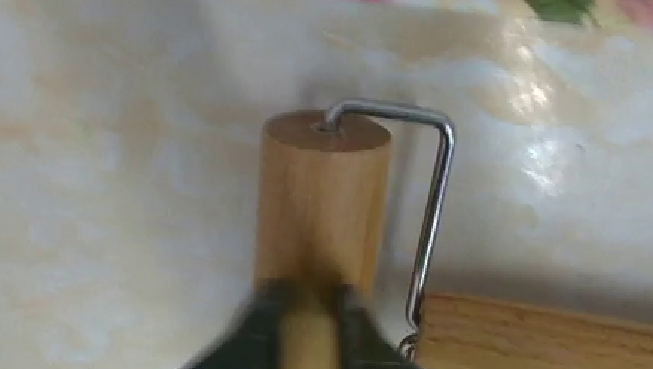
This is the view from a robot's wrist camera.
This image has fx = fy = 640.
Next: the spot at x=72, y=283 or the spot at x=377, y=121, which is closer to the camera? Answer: The spot at x=377, y=121 is the nearer one.
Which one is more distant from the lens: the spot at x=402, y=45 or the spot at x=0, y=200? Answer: the spot at x=0, y=200
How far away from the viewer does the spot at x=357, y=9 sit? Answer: Around 150 millimeters.
